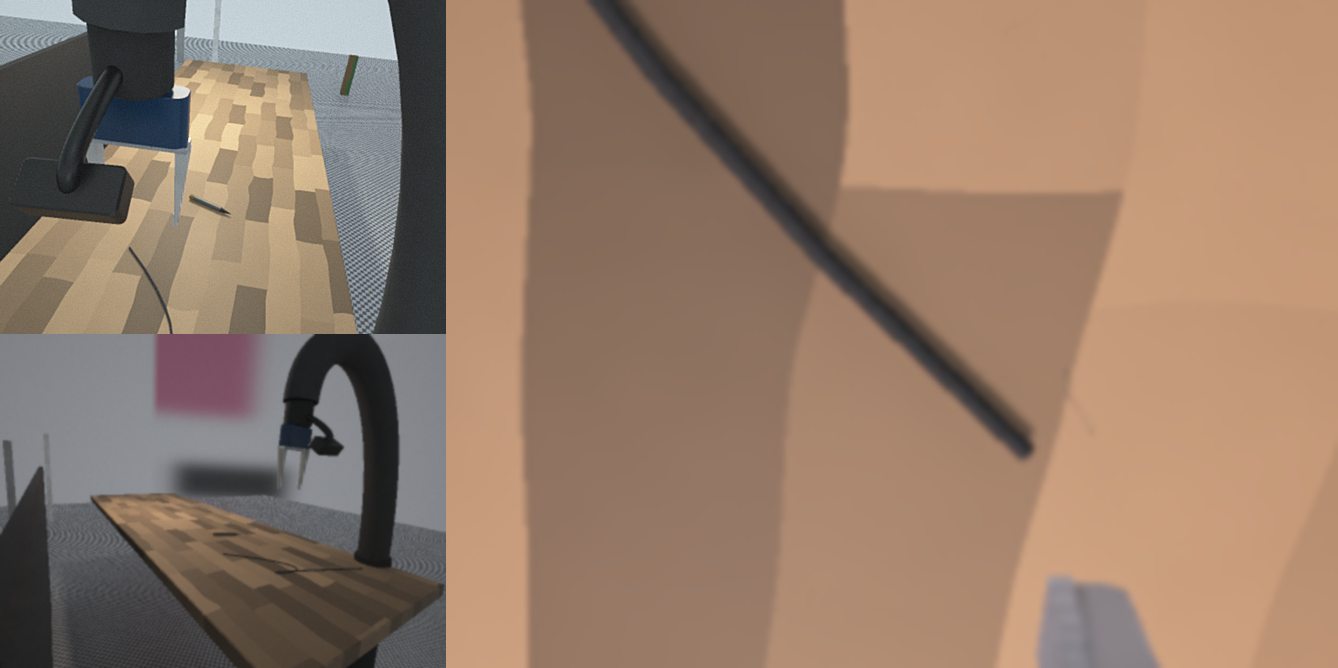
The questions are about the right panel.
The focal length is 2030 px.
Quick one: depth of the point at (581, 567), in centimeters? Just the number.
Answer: 36.8
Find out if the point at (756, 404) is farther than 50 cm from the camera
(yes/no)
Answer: no
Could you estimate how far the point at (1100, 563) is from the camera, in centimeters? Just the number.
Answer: 37.5
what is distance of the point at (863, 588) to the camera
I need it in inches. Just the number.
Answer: 14.8
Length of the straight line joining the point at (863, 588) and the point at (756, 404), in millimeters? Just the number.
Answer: 47
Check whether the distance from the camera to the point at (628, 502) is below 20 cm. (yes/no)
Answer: no
